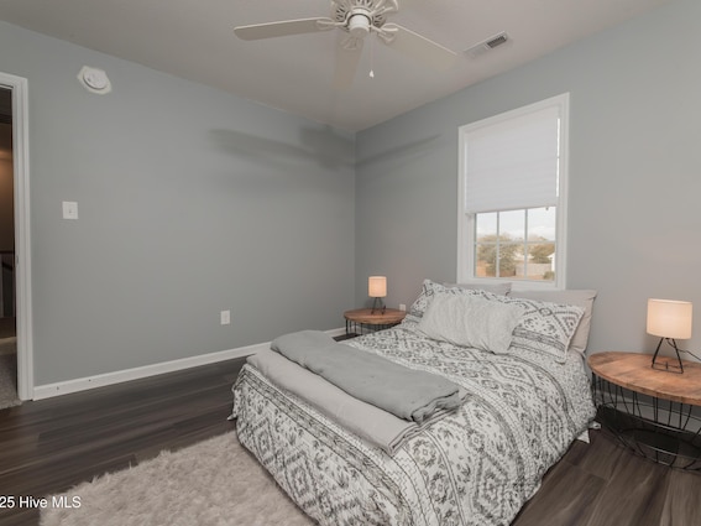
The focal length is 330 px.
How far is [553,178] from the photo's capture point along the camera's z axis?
2.54 m

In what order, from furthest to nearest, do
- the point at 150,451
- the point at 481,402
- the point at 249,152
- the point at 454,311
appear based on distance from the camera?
the point at 249,152 → the point at 454,311 → the point at 150,451 → the point at 481,402

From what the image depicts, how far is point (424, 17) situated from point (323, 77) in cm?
111

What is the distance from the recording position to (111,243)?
112 inches

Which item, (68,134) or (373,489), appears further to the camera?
(68,134)

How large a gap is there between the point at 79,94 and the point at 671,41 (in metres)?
4.18

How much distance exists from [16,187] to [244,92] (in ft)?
6.46

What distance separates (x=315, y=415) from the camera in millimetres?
1473

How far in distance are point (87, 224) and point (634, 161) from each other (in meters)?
4.08

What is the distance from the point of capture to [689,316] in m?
1.70

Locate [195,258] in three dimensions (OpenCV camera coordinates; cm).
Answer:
(-148, -5, 325)

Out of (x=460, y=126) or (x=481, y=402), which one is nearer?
(x=481, y=402)

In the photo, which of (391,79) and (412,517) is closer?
(412,517)

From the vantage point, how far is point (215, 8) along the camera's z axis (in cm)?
214

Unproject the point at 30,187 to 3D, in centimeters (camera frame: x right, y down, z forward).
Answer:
(-232, -55, 251)

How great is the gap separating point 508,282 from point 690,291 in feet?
3.71

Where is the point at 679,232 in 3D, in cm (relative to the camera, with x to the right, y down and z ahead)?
(206, -19, 196)

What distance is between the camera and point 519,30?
88.0 inches

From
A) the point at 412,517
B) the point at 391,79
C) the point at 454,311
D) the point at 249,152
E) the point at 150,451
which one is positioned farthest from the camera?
the point at 249,152

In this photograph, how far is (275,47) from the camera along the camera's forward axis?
8.33 ft

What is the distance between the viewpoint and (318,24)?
1650mm

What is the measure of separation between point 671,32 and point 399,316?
2.83 metres

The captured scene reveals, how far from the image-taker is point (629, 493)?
148cm
